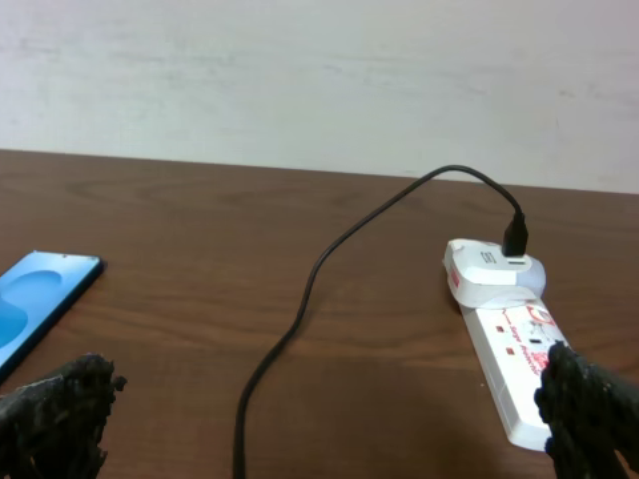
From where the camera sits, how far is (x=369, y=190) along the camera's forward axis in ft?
1.885

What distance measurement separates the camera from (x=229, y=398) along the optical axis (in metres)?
0.288

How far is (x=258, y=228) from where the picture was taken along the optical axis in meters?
0.479

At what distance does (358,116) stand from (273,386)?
0.395m

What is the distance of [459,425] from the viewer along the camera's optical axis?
279mm

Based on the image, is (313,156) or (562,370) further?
(313,156)

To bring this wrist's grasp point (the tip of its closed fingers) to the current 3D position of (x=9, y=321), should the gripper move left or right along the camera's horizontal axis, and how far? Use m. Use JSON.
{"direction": "left", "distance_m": 0.235}

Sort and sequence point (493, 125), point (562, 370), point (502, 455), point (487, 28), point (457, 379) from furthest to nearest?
1. point (493, 125)
2. point (487, 28)
3. point (457, 379)
4. point (502, 455)
5. point (562, 370)

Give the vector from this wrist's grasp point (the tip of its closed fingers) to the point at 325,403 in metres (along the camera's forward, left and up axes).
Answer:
(0.194, -0.005, -0.075)

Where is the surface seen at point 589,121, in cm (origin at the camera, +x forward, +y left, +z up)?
(56.7, -35.5, 15.5)

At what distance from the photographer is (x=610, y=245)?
48.3 centimetres

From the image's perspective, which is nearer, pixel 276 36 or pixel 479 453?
pixel 479 453

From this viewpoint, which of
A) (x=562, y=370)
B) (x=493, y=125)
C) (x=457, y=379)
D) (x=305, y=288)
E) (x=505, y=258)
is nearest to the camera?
(x=562, y=370)

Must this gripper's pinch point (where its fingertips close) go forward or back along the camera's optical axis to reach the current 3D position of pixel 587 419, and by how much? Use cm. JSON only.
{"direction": "back", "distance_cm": 1.7}

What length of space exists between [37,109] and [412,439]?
63.4 centimetres

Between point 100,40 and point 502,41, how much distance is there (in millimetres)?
502

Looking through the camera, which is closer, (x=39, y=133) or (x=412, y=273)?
(x=412, y=273)

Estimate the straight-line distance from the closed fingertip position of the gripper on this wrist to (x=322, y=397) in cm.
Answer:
21.1

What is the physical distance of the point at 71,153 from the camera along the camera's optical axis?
2.066ft

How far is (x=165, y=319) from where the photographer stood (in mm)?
348

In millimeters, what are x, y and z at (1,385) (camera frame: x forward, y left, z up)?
(287, 214, -98)

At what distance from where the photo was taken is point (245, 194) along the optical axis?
546 millimetres

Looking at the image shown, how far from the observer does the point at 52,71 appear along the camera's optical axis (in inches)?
22.28

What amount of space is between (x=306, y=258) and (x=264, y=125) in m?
0.244

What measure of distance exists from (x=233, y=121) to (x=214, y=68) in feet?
0.234

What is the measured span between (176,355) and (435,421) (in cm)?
18.8

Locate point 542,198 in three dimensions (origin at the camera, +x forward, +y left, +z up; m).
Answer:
(0.581, -0.300, 0.055)
